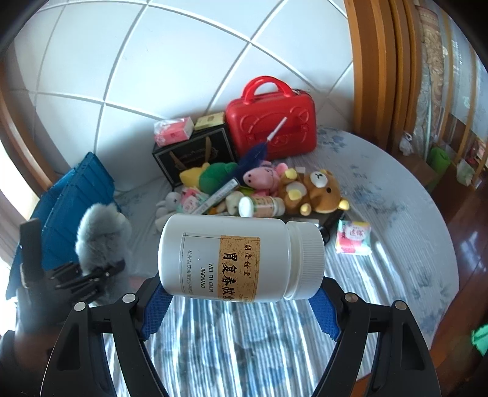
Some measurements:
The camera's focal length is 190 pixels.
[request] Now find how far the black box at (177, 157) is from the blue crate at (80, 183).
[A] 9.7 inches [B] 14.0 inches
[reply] B
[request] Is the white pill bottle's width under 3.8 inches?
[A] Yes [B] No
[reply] A
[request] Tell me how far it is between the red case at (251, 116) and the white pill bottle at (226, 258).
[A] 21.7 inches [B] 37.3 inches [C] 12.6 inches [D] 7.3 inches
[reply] A
